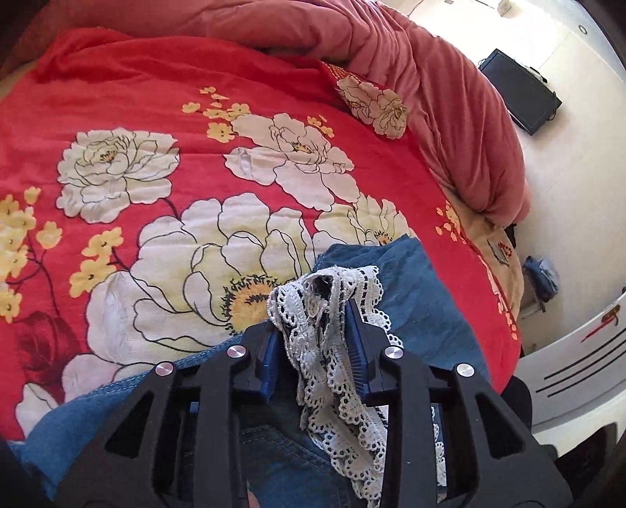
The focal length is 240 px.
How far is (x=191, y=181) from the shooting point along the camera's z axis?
161mm

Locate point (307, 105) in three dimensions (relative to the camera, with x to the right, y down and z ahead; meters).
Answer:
(-0.008, -0.238, 0.346)

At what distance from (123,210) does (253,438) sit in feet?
0.497

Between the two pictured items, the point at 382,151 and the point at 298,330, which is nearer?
the point at 298,330

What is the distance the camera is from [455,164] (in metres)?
0.490

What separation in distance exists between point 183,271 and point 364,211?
7.43 inches

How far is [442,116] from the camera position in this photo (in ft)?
1.473

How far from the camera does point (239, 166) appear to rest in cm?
19.4

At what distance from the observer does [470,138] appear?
0.428m

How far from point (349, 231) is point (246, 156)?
4.63 inches

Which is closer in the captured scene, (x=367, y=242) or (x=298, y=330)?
(x=298, y=330)

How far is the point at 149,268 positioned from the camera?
0.113 metres

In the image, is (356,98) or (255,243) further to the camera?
(356,98)

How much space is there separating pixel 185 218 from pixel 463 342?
245 millimetres

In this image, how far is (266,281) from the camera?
14.8 centimetres

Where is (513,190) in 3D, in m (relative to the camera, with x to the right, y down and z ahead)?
(0.492, -0.145, 0.422)

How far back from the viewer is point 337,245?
0.175 metres
